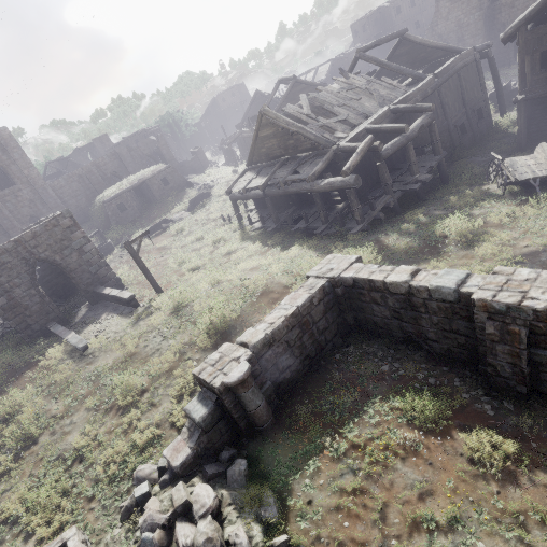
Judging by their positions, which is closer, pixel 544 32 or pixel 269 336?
pixel 269 336

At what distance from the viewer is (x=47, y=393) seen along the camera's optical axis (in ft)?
42.0

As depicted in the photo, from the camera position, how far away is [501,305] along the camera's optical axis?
704 centimetres

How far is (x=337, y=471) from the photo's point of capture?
7.32m

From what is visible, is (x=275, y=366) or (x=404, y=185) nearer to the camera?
(x=275, y=366)

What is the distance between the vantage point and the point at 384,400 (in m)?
8.66

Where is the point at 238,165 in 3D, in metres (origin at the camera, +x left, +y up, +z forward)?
(4.37, 13.14, 43.13)

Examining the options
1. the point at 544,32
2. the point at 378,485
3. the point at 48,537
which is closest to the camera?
the point at 378,485

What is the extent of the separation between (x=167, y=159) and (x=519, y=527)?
4733cm

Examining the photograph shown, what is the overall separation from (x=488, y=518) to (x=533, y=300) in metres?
3.98

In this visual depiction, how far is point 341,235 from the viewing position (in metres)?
18.2

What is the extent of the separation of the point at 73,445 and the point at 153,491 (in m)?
3.96

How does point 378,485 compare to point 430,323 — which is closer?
point 378,485

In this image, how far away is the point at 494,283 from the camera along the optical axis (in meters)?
7.53

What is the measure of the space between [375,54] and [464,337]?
63.1m

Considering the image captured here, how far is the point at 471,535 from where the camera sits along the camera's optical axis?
5.68 meters

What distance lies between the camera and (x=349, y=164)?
54.4ft

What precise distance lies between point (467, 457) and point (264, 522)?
14.0 feet

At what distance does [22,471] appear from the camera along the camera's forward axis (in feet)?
33.0

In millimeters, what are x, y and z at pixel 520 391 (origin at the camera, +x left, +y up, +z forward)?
(-5275, -2544, 7443)

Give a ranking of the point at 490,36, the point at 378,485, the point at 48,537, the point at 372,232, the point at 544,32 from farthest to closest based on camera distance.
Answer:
the point at 490,36, the point at 544,32, the point at 372,232, the point at 48,537, the point at 378,485

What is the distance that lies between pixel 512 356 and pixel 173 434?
8.71 m

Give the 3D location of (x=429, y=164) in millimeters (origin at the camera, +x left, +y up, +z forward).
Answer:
(-8430, 5876, 19582)
